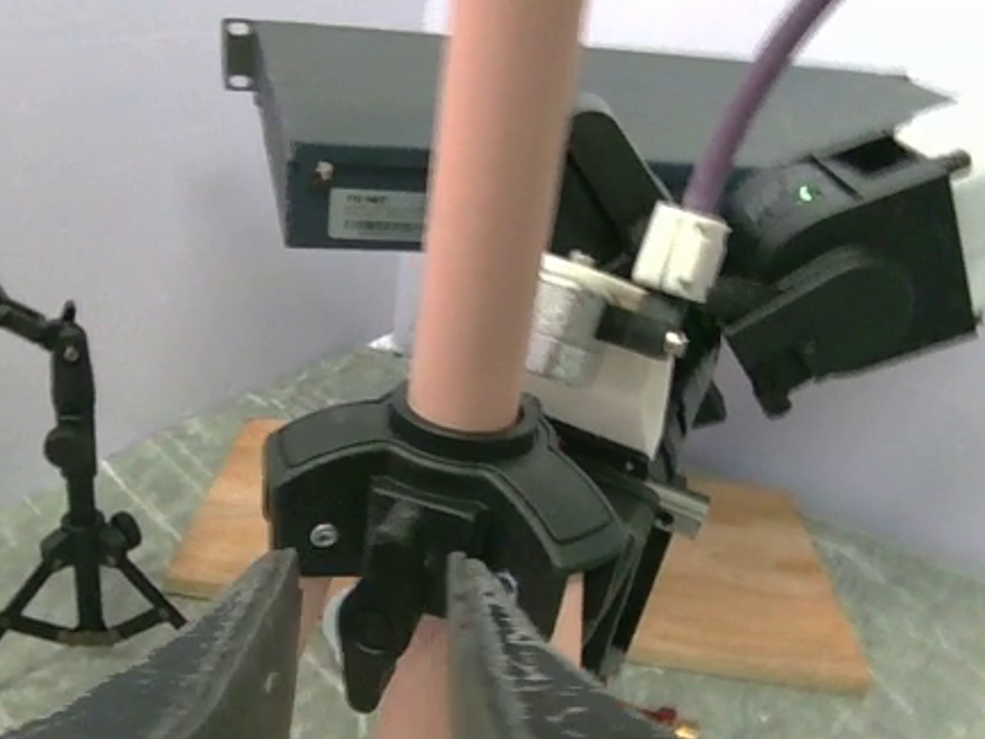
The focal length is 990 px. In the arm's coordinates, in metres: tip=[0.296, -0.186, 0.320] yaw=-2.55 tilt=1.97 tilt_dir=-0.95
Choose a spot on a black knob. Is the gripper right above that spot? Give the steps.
Black knob: pixel (372, 612)
Where the gripper would land: below the picture
Offset right in the picture: about 0.001 m
Offset up in the picture: about -0.001 m
Picture right, in the arm's axes = (cos(yaw), sin(yaw)) = (cos(-2.55), sin(-2.55)) = (-0.830, -0.558)
Picture up, in the arm's axes = (-sin(yaw), cos(yaw)) = (0.558, -0.830)
Move = offset right * picture right + offset up * picture up = 0.001 * (-0.830, -0.558) + (-0.001) * (0.558, -0.830) = (-0.001, 0.000) m
New position = tip + move = (0.296, -0.186) + (-0.001, 0.000) = (0.295, -0.186) m
Distance to move = sqrt((-0.001)^2 + 0.000^2) = 0.001 m
Lined up (within 0.02 m)? 0.001 < 0.02, so yes
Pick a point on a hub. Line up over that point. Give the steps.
Hub: pixel (452, 475)
Where the gripper would land: below the picture
Offset right in the picture: about 0.013 m
Offset up in the picture: about 0.013 m
Picture right, in the arm's axes = (cos(yaw), sin(yaw)) = (cos(-2.55), sin(-2.55)) = (-0.830, -0.558)
Picture up, in the arm's axes = (-sin(yaw), cos(yaw)) = (0.558, -0.830)
Move = offset right * picture right + offset up * picture up = 0.013 * (-0.830, -0.558) + 0.013 * (0.558, -0.830) = (-0.004, -0.018) m
New position = tip + move = (0.296, -0.186) + (-0.004, -0.018) = (0.292, -0.204) m
Distance to move = sqrt((-0.004)^2 + (-0.018)^2) = 0.018 m
Already lined up (within 0.02 m)? 0.018 < 0.02, so yes
